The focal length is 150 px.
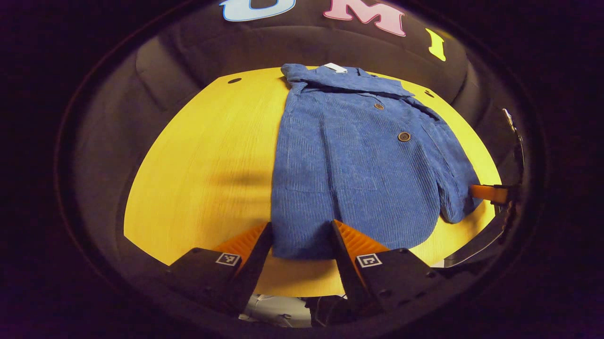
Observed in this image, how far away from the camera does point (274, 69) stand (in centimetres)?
47.5

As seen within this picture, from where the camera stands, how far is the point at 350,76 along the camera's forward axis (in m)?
0.384

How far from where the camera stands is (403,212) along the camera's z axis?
0.508ft

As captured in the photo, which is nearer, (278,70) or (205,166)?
(205,166)

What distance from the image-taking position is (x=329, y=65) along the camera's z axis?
452mm

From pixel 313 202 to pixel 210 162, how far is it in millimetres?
182

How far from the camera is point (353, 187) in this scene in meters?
0.179

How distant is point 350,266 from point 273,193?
5.13 inches

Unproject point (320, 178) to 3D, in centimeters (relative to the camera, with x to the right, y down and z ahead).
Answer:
(2.5, 0.9, 19.1)

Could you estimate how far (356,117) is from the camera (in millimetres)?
257

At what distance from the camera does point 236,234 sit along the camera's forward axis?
6.15 inches

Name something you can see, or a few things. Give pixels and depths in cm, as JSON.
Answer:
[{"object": "yellow table", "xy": [198, 165], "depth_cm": 21.6}, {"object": "blue corduroy jacket", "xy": [358, 174], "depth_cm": 19.0}]

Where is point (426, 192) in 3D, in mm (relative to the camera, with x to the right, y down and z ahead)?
(183, 33, 161)

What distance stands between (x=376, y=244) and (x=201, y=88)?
2.983 ft

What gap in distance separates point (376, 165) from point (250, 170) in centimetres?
18.2

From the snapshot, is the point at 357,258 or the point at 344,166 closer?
the point at 357,258

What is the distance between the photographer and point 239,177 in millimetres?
199

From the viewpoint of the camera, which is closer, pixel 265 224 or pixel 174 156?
pixel 265 224
